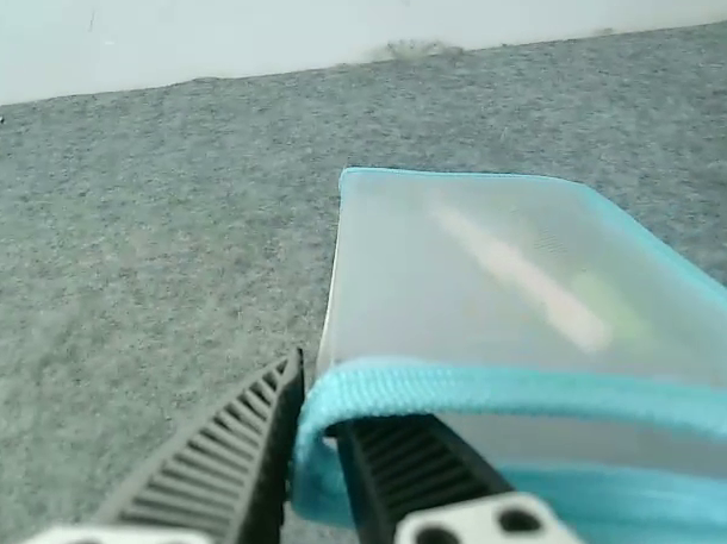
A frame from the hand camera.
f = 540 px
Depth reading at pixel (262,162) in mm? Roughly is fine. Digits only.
311

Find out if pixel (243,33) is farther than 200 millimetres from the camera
Yep.

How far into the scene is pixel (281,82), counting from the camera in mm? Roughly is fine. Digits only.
371

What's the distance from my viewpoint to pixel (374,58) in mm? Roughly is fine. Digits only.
392

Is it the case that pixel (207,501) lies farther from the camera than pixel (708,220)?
Nope.

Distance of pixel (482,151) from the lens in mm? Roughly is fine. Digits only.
307

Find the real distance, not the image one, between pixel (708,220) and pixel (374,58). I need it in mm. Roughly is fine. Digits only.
244

